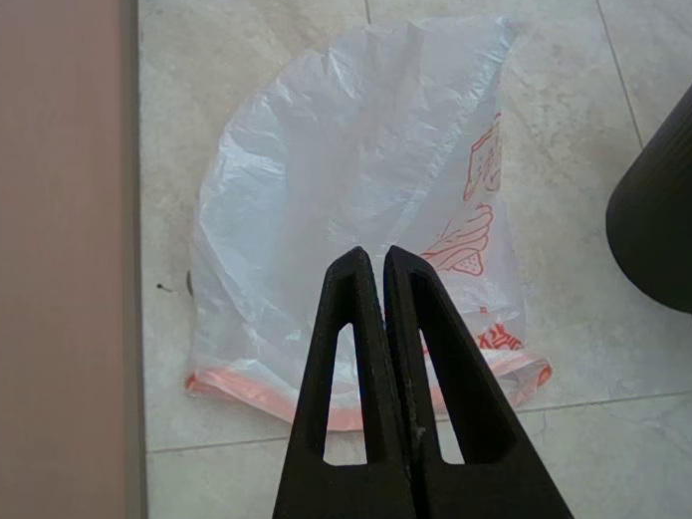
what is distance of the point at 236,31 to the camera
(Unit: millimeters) 894 mm
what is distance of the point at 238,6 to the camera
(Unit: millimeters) 912 mm
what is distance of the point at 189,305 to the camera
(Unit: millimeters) 721 mm
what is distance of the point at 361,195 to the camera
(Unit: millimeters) 557 mm
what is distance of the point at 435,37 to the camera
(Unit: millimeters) 472 mm
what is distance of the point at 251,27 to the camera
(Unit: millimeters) 898 mm
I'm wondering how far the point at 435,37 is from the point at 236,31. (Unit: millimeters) 497 mm
